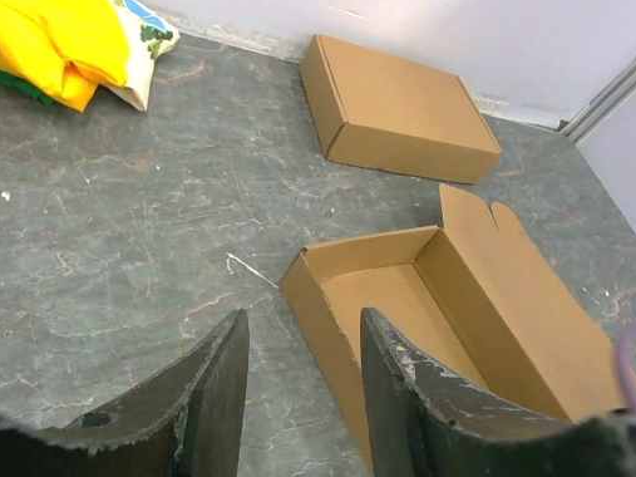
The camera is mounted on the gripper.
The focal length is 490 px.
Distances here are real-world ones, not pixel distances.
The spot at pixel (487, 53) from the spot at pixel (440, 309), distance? 49.9 cm
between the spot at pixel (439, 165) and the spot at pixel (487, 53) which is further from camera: the spot at pixel (487, 53)
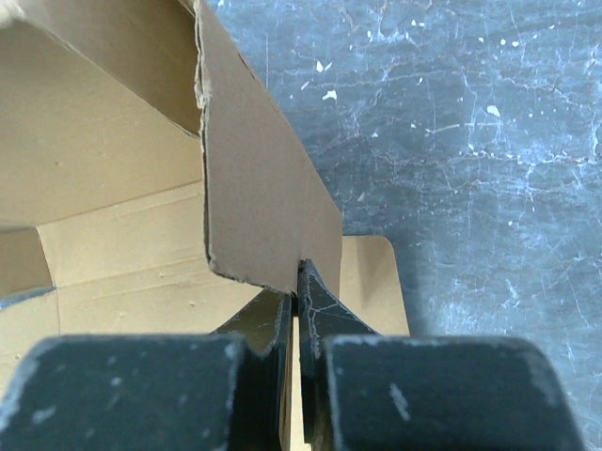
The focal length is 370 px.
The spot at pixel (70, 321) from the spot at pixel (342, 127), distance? 27.8 cm
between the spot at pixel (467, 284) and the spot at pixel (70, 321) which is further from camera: the spot at pixel (70, 321)
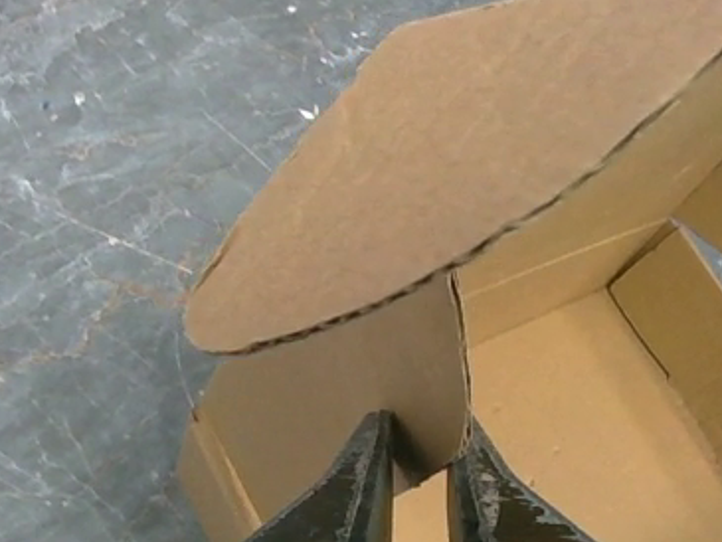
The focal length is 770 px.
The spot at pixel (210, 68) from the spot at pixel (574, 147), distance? 33.5 cm
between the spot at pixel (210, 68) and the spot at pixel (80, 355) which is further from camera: the spot at pixel (210, 68)
